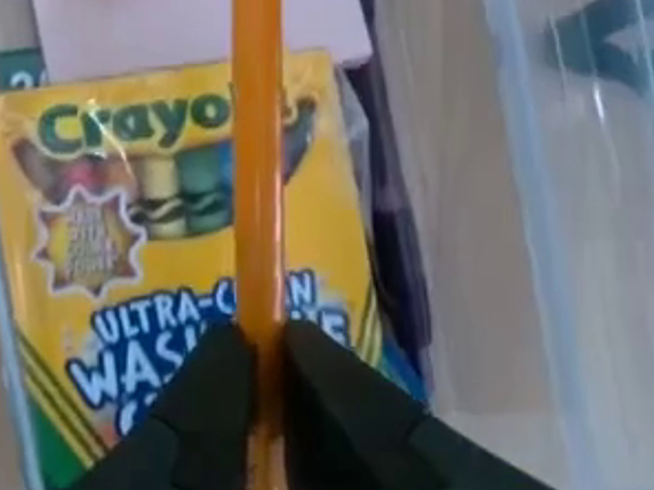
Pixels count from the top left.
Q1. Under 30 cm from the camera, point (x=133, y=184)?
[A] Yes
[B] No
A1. [A] Yes

